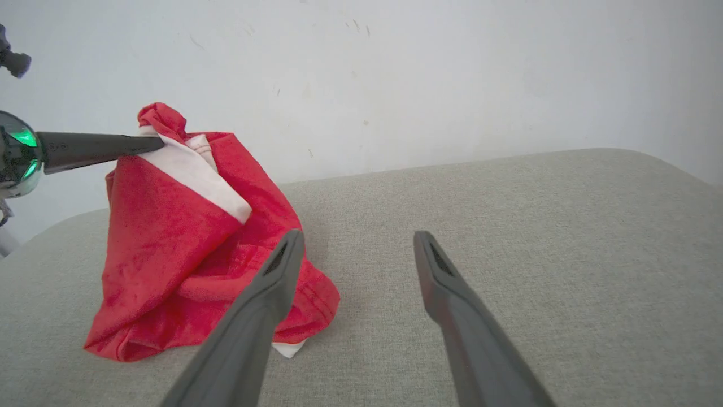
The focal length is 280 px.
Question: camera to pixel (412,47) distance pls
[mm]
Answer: The depth is 468mm.

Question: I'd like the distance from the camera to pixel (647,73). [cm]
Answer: Looks like 47.4cm.

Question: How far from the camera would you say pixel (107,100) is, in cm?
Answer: Maybe 53.6cm.

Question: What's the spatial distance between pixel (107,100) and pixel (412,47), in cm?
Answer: approx 60.5cm

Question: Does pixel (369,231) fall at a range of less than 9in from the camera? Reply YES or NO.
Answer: NO

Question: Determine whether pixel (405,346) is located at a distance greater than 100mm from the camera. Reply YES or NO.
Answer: YES

